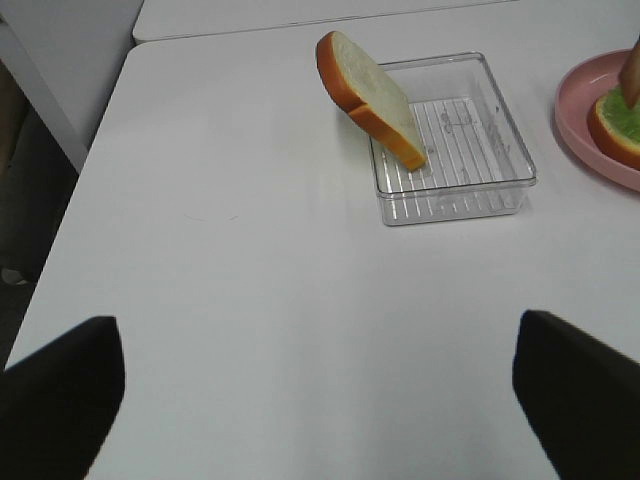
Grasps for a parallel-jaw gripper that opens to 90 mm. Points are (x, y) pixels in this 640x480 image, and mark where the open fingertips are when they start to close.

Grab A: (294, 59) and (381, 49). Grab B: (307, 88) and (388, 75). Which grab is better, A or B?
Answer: B

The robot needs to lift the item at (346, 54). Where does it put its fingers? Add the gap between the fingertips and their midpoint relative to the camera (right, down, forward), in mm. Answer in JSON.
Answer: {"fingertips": [[305, 73], [401, 68]], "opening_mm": 89, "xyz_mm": [32, -135, 456]}

